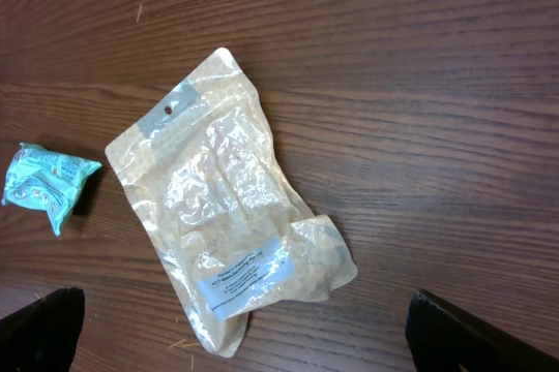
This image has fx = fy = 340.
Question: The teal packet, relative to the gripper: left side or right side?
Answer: For the teal packet, it's left.

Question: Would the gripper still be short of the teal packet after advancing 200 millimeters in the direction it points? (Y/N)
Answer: Y

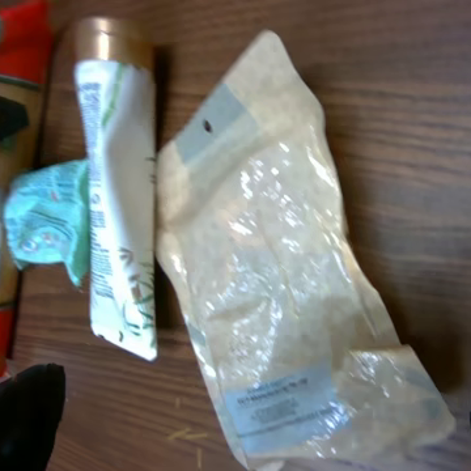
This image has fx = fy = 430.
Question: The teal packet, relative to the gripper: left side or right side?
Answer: For the teal packet, it's left.

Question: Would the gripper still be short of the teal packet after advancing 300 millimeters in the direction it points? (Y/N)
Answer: N

